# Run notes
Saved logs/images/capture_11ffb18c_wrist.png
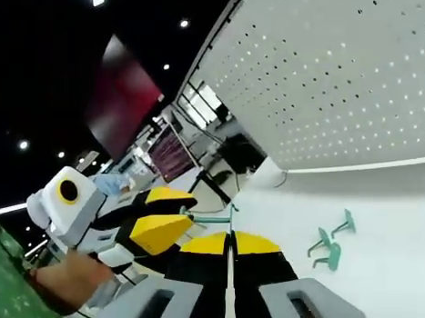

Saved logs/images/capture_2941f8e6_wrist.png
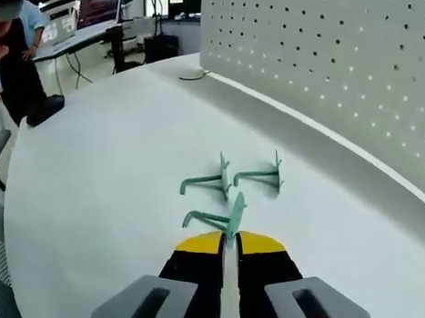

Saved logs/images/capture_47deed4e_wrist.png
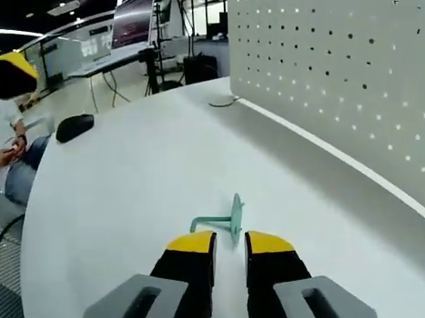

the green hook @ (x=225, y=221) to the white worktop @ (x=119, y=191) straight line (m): 0.13
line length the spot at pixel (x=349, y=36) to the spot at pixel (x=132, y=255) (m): 0.30
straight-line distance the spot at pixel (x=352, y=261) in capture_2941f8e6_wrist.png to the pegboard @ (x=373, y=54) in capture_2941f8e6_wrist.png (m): 0.21
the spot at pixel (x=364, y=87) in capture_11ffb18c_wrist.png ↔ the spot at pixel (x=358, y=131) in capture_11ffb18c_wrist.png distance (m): 0.09
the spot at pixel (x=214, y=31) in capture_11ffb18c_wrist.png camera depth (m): 3.70
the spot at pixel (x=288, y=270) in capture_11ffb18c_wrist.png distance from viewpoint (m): 0.07
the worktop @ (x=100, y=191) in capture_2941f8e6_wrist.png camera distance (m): 0.17
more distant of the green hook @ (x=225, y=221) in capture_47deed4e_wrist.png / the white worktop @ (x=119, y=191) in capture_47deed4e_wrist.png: white worktop
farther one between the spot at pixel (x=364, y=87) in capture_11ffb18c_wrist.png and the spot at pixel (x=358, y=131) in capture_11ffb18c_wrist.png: spot at pixel (x=358, y=131) in capture_11ffb18c_wrist.png
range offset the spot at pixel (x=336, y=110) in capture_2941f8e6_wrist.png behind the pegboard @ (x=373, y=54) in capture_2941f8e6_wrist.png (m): 0.07
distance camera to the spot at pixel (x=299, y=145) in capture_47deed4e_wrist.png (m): 0.24
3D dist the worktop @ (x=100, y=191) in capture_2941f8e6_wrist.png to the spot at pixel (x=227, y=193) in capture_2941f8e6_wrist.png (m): 0.12
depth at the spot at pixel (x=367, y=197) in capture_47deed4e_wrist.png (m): 0.16
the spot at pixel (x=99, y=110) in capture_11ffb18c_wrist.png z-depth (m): 0.82
